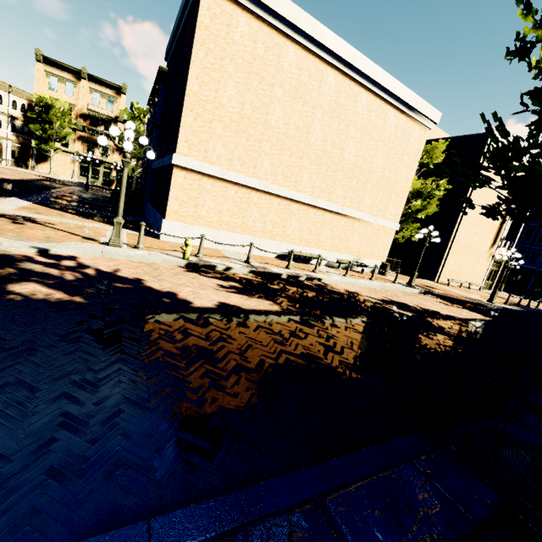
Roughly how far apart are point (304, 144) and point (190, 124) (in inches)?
215

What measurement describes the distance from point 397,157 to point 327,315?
13.4 m

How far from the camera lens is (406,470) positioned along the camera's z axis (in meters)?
2.72

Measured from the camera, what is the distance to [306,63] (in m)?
12.2

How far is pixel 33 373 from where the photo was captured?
296 cm

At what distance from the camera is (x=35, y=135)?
3622 centimetres

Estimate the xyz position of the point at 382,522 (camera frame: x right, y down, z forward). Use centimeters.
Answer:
(88, 200, 215)

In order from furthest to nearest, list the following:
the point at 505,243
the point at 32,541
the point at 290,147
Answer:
the point at 505,243 > the point at 290,147 > the point at 32,541

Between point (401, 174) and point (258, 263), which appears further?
point (401, 174)

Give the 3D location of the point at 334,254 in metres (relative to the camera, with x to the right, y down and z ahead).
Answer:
(3.74, -0.98, 16.08)

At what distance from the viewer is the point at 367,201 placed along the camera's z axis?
53.1 feet

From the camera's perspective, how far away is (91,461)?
2.21 m

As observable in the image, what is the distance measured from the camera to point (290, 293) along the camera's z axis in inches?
341

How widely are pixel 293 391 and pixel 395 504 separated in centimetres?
165

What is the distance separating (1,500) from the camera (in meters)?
1.83

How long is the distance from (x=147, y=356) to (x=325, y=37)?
1469cm

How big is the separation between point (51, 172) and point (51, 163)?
5.21 ft

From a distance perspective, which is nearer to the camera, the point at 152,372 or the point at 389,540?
the point at 389,540

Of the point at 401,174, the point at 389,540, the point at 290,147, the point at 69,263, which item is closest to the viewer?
the point at 389,540

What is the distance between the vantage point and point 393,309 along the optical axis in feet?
32.6

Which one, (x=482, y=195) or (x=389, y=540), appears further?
(x=482, y=195)

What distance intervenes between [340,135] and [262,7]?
6192 mm

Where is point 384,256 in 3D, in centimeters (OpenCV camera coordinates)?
(772, -100, 1836)
